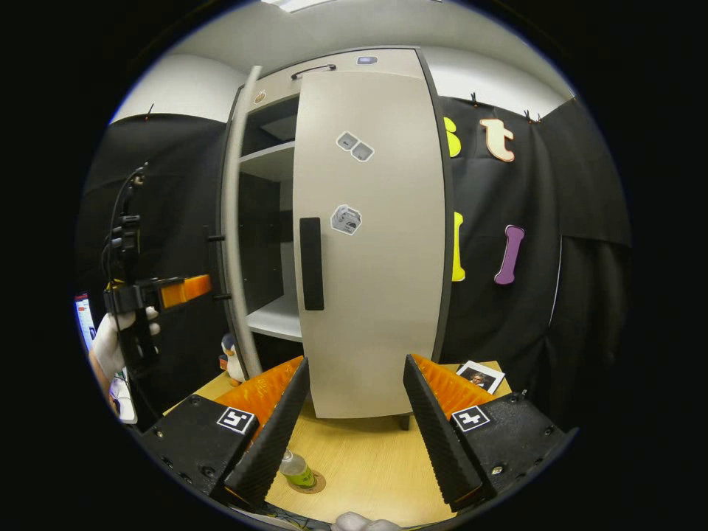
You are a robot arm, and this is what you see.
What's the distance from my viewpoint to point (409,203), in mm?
289
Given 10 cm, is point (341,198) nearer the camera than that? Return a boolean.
False
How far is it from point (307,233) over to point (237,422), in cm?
25.4
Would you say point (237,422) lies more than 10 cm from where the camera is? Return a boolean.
False
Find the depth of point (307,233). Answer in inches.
11.0
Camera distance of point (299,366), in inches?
5.1
